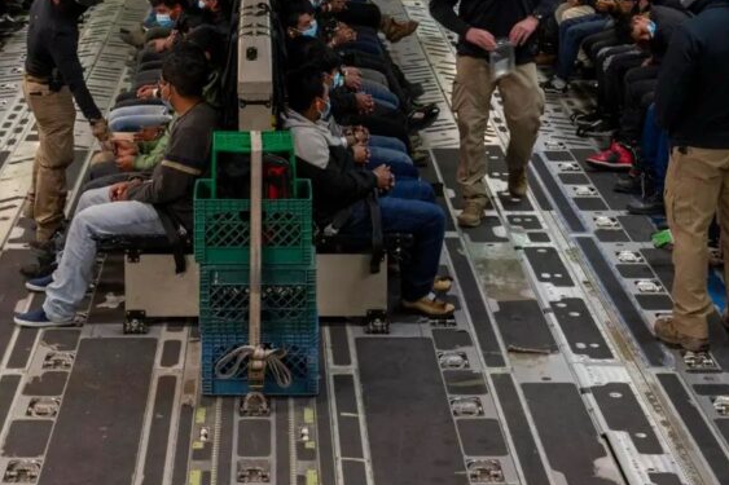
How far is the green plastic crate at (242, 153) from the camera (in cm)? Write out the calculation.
Edge pixels: (211, 154), (293, 153)
Actual span ≈ 36.3 cm
Span in pixels = √((293 - 211)² + (154 - 153)²) = 82 px
Focal length ≈ 1820 px
Depth = focal length · actual span / span in pixels = 1820 · 36.3 / 82 = 805.7 cm
